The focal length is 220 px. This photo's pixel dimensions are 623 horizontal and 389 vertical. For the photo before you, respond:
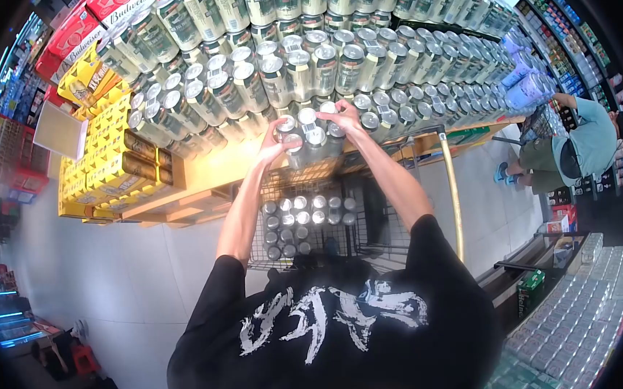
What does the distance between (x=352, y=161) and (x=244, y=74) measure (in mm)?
597

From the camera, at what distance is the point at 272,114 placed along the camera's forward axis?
65.4 centimetres

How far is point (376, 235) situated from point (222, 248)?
0.627 meters

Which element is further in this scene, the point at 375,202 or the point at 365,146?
the point at 375,202

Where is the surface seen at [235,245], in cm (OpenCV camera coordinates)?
(-15.2, 10.2, 42.0)

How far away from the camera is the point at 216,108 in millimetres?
524

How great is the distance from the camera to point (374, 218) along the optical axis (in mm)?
855

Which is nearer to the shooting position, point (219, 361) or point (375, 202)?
point (219, 361)

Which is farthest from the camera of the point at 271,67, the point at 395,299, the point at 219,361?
the point at 271,67

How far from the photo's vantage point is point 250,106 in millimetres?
567

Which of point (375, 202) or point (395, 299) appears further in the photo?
point (375, 202)

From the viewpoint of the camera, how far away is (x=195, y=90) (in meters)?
0.440

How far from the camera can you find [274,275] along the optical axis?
2.167 ft

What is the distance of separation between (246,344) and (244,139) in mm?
664

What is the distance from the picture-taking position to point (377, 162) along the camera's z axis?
1.551 feet

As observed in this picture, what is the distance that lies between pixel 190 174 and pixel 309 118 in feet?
1.579

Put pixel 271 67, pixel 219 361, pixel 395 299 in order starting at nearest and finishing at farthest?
pixel 219 361 < pixel 395 299 < pixel 271 67

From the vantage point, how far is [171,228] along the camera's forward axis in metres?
1.331

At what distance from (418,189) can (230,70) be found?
52.2 centimetres

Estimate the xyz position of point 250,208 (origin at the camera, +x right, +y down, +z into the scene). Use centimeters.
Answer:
(-13.3, 3.1, 47.1)

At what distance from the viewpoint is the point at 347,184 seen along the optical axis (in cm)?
110.8

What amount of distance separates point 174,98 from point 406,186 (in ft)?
1.883

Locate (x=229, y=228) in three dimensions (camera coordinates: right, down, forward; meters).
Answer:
(-0.167, 0.069, 0.430)
